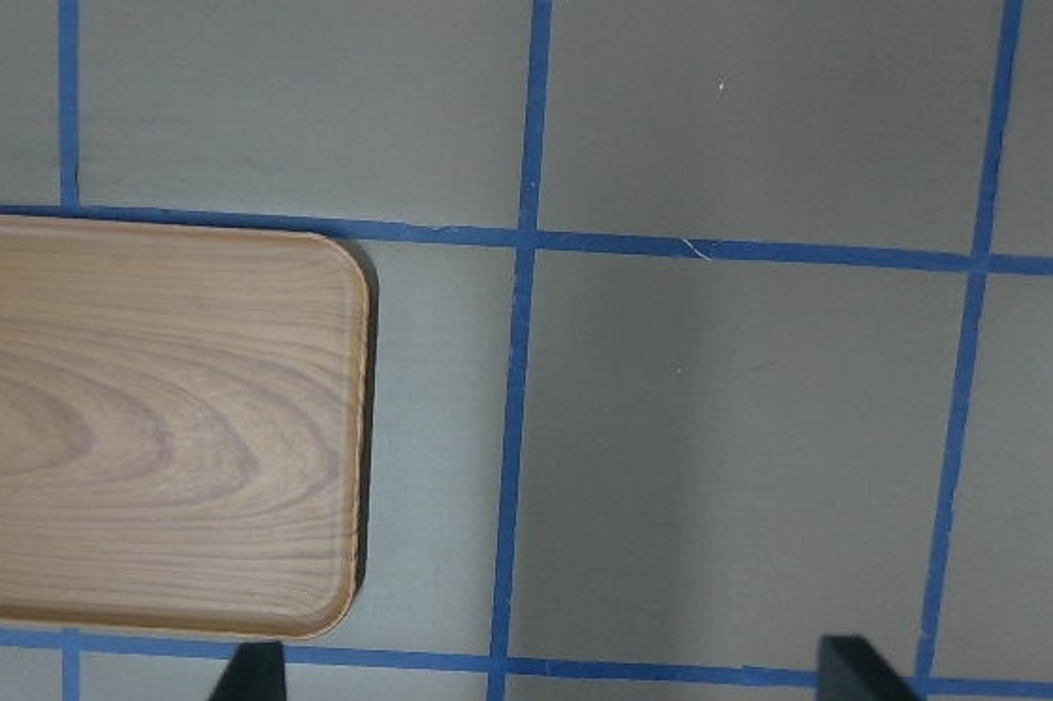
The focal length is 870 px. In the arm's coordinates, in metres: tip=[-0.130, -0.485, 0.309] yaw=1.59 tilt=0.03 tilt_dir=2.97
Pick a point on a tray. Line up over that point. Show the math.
Tray: pixel (97, 421)
Going straight down, the gripper lands at: (502, 402)
Gap right in the image ≈ -0.223 m
Gap up in the image ≈ -0.007 m
Image right, in the arm's axes = (cos(yaw), sin(yaw)) = (cos(1.59), sin(1.59)) = (-0.019, 1.000)
Image up, in the arm's axes = (-sin(yaw), cos(yaw)) = (-1.000, -0.019)
Move = gap right × image right + gap up × image up = -0.223 × (-0.019, 1.000) + (-0.007) × (-1.000, -0.019) = (0.011, -0.223) m
Goal = tip + move = (-0.130, -0.485) + (0.011, -0.223) = (-0.119, -0.708) m
Distance to move = √(0.011² + (-0.223)²) = 0.223 m
Lined up before moving (within 0.02 m)? 0.223 ≥ 0.02, so no
